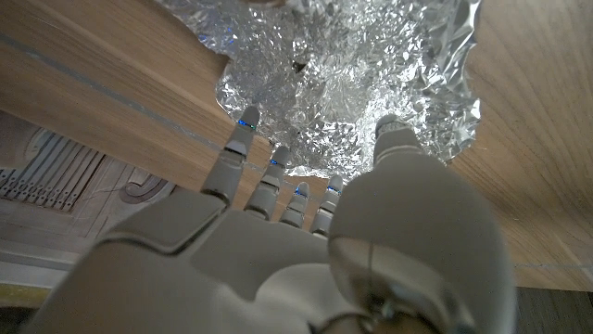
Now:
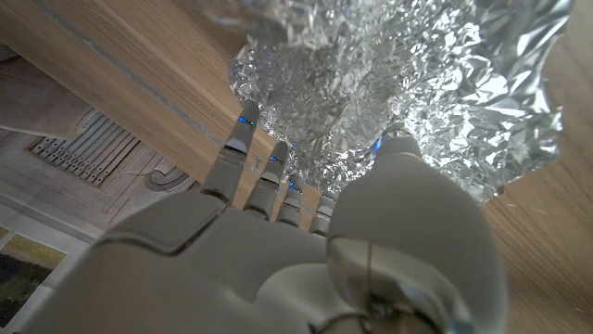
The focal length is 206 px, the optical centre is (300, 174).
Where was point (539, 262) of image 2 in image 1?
[487, 188]
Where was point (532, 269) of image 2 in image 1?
[482, 196]
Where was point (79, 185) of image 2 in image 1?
[45, 214]
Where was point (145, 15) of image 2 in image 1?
[110, 20]
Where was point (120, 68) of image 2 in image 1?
[79, 79]
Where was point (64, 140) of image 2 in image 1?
[13, 169]
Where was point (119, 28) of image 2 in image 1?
[77, 36]
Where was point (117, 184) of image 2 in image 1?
[90, 205]
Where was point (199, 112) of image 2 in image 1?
[178, 113]
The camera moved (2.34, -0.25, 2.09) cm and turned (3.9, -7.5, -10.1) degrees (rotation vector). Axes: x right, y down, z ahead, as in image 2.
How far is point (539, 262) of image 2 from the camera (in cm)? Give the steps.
In image 1: (487, 188)
Lens distortion: small, but non-square pixels can throw off triangulation
Estimated depth ~ 19.9 cm
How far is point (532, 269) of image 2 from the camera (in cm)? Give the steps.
In image 1: (482, 196)
Lens distortion: small, but non-square pixels can throw off triangulation
Estimated depth ~ 21.2 cm
